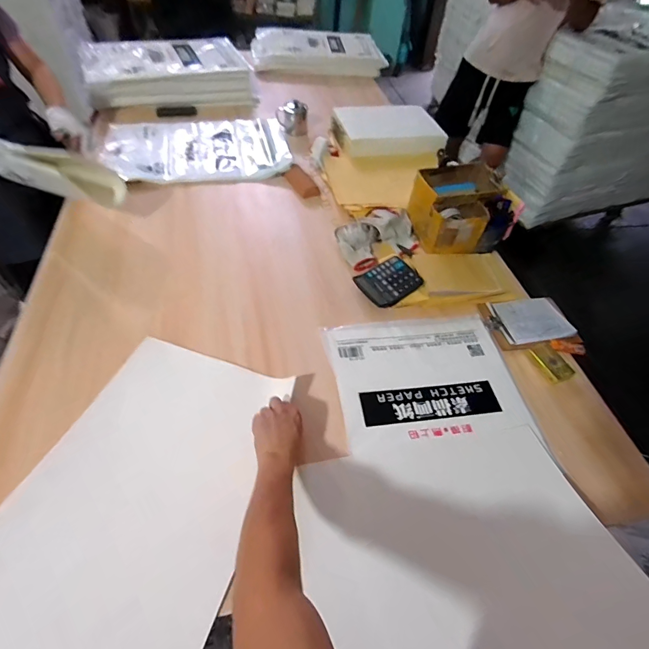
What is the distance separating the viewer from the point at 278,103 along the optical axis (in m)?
1.575

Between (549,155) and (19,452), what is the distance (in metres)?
2.446

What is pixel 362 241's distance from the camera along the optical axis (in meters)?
1.060

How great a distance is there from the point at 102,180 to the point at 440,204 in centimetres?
86.9

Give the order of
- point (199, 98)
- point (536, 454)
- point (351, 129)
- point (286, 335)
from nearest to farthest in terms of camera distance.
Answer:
1. point (536, 454)
2. point (286, 335)
3. point (351, 129)
4. point (199, 98)

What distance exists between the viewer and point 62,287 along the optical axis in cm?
89.8

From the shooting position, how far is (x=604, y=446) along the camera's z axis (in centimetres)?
76.4

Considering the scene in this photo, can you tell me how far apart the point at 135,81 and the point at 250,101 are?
0.426 metres

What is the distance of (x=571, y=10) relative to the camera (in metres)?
1.649

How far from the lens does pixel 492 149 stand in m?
2.081

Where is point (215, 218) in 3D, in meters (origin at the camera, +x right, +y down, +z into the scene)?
(-0.322, -0.312, 1.126)

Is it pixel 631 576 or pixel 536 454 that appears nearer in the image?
pixel 631 576

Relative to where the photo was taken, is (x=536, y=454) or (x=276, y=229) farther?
(x=276, y=229)

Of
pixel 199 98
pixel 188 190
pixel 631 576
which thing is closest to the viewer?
pixel 631 576

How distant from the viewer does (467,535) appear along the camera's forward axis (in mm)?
636

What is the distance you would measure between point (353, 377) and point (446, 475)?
0.819 feet

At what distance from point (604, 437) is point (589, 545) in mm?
276

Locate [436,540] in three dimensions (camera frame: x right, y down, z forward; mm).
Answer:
(185, 358, 633)

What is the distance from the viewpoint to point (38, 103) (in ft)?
3.981

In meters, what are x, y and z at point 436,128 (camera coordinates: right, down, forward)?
(0.412, -0.719, 1.405)

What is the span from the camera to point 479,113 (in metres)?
2.083

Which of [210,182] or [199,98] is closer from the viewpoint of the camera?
[210,182]

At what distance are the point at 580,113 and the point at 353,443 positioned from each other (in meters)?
1.981
